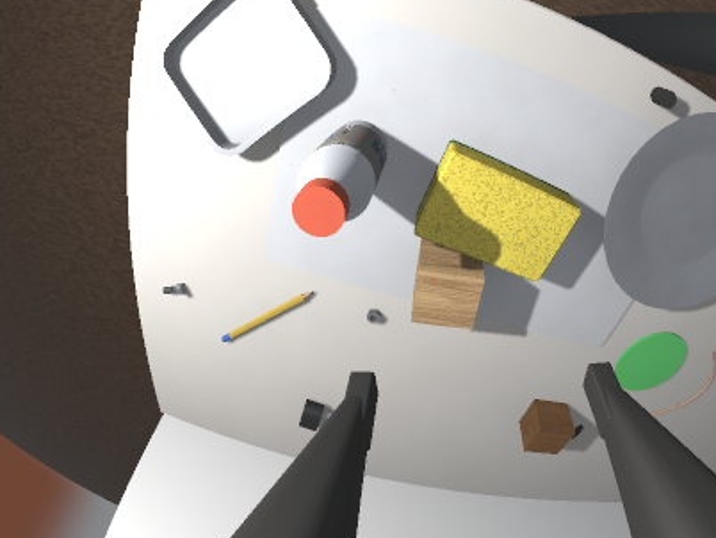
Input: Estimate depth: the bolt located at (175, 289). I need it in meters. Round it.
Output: It's 0.43 m away.
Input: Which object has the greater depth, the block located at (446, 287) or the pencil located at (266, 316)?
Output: Farther: the pencil
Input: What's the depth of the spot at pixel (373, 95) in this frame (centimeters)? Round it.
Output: The spot at pixel (373, 95) sits about 30 cm away.
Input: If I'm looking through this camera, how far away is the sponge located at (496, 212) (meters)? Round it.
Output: The camera is 0.29 m from the sponge located at (496, 212).
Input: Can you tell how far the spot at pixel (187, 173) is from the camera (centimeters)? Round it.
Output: It's roughly 36 cm from the lens.
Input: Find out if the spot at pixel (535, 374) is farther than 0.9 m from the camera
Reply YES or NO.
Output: NO
